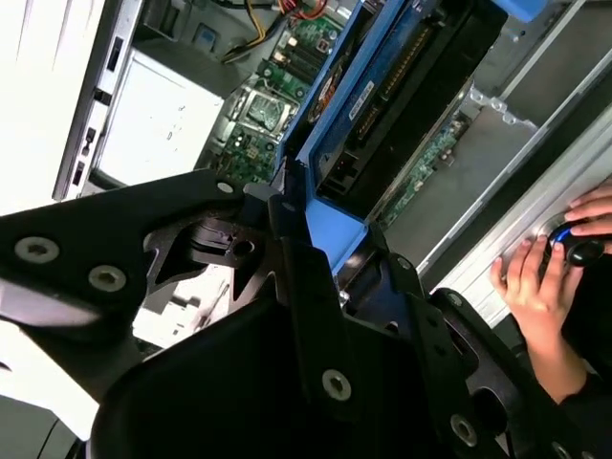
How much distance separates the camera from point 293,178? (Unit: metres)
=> 0.141 m
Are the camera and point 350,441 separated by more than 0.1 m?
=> No
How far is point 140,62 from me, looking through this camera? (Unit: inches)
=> 11.6 in
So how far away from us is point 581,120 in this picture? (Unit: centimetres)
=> 29.4 cm
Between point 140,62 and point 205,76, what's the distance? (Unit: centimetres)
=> 5.5 cm
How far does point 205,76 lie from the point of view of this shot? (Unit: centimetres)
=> 33.1 cm
